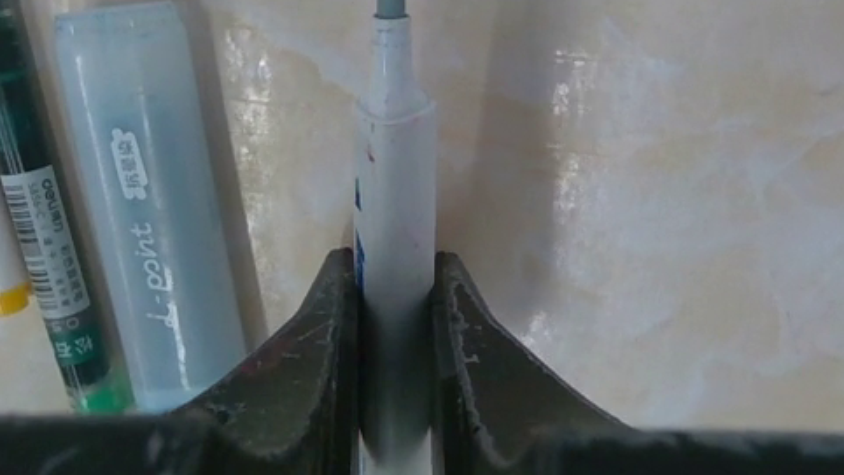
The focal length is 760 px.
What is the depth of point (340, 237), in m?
0.152
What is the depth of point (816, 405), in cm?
15.7
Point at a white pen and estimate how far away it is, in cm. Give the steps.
Pixel: (389, 218)
Edges: (356, 269), (433, 270)
Size in pixels = sqrt((433 - 356)^2 + (270 - 269)^2) = 77 px
True size: about 1.2 cm
Distance from the camera = focal length * true size / size in pixels = 760 * 1.2 / 77 = 11.8 cm
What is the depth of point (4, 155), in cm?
14.1
